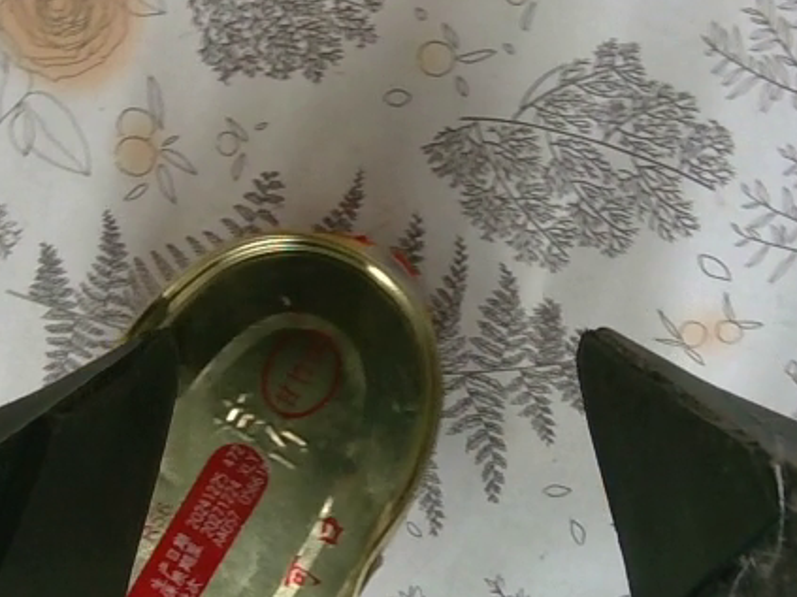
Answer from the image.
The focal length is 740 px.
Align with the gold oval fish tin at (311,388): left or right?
That's left.

